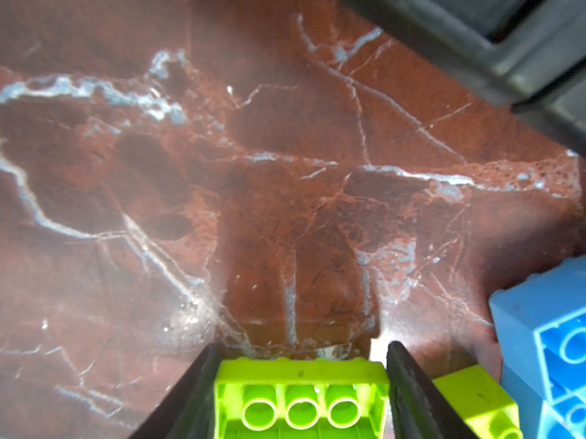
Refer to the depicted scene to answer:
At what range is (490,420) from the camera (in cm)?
8.8

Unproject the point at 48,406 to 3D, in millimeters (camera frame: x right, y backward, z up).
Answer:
(-96, -102, -69)

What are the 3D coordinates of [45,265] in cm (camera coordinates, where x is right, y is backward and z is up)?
(-8.6, -9.0, -1.5)

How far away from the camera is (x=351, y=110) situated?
0.269ft

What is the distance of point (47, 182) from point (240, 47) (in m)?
0.075

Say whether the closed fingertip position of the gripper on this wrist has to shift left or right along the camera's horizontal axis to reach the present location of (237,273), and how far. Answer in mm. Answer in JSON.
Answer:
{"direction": "left", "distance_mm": 25}

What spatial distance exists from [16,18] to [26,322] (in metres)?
0.093

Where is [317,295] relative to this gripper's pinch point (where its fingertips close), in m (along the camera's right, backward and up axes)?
(0.005, -0.001, 0.022)

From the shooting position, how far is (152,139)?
0.269ft

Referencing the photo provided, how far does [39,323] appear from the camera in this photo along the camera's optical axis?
94mm

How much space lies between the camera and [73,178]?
0.084m

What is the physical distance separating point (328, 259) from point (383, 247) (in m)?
0.022

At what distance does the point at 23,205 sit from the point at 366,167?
0.115 meters

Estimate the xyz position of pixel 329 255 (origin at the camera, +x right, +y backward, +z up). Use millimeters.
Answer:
(14, -93, -13)

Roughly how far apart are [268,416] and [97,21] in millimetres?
131

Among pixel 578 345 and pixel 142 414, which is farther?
pixel 142 414

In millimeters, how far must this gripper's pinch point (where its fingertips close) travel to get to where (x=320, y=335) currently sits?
10

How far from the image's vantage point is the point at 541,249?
9.5 centimetres

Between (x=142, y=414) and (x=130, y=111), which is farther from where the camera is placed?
(x=142, y=414)

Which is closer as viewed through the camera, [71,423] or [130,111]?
[130,111]

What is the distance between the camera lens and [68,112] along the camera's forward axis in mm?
80

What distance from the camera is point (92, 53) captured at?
7.6cm

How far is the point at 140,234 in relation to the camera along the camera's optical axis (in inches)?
3.48

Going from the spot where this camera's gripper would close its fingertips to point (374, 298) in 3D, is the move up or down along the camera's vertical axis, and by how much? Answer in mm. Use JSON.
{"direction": "up", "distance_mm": 20}

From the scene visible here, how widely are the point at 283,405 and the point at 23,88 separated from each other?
0.422ft
